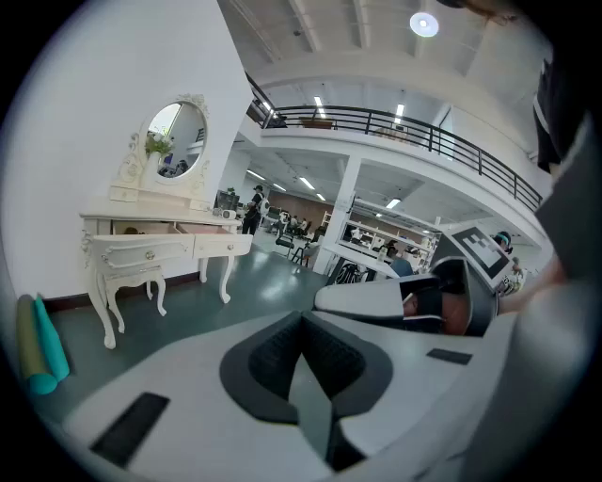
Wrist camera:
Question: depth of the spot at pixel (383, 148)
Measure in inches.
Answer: 80.2 inches

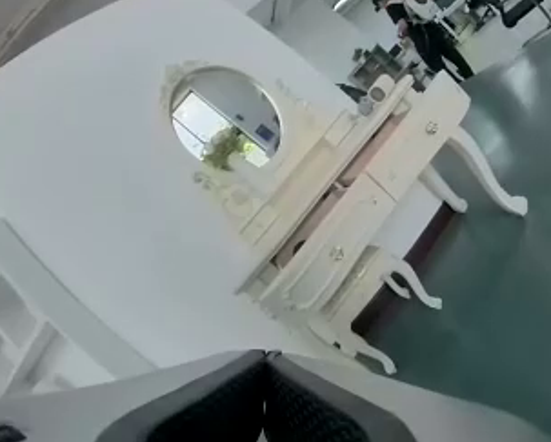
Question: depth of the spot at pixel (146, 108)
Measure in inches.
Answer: 45.0 inches

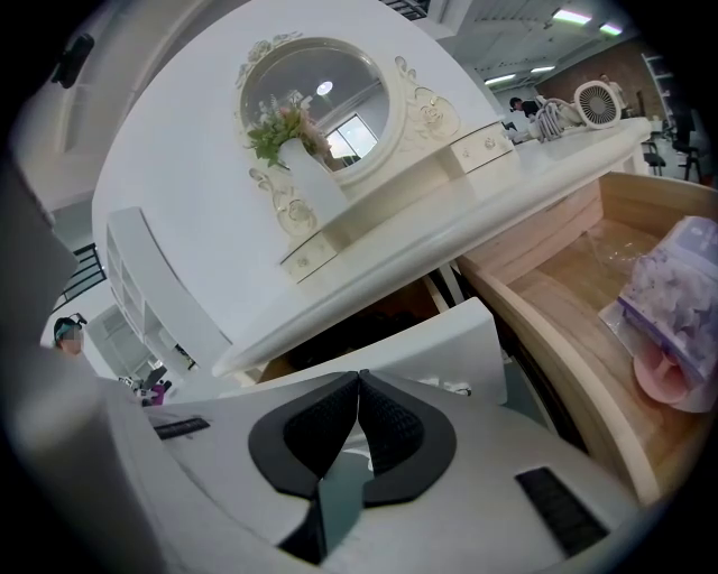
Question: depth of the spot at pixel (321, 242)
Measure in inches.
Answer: 16.8 inches

